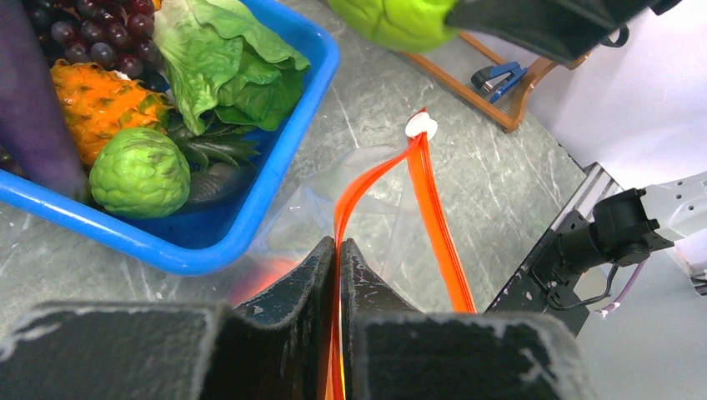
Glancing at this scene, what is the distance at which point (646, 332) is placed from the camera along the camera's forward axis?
57.9cm

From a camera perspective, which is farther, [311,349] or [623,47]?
[623,47]

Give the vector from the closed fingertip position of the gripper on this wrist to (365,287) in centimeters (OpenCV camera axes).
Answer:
(0.9, 0.4, -5.8)

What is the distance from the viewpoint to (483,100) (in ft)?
2.140

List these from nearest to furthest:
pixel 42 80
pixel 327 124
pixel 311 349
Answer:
pixel 311 349 < pixel 42 80 < pixel 327 124

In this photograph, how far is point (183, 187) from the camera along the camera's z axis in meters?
0.292

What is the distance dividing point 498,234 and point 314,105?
0.357m

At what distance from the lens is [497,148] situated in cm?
64.4

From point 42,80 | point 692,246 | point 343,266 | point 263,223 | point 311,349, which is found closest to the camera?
point 311,349

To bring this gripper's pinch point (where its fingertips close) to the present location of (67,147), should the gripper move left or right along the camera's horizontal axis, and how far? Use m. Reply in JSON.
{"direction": "left", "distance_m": 0.202}

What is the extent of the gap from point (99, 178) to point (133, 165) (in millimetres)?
29

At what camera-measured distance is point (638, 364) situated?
1.767 ft

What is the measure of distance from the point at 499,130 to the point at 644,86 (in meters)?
0.263

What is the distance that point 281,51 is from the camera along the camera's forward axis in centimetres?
33.0

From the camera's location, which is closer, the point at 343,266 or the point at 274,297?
the point at 274,297

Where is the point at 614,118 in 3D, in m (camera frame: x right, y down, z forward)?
(0.512, -0.164, 0.697)

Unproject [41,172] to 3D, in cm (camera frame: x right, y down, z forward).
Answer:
(-22.1, -2.1, 25.2)

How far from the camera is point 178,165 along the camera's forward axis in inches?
11.16

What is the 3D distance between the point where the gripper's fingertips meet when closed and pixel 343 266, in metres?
0.040

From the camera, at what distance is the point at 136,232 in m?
0.235

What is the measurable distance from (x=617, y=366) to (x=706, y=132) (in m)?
0.435

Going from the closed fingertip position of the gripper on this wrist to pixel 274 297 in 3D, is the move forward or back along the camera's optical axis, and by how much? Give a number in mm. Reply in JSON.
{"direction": "back", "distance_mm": 65}

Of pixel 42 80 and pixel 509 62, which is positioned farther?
pixel 509 62

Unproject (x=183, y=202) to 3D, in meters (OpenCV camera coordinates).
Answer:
(-0.141, 0.000, 0.299)

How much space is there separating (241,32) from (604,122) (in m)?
0.724

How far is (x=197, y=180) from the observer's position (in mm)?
347

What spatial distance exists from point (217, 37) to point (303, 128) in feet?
0.350
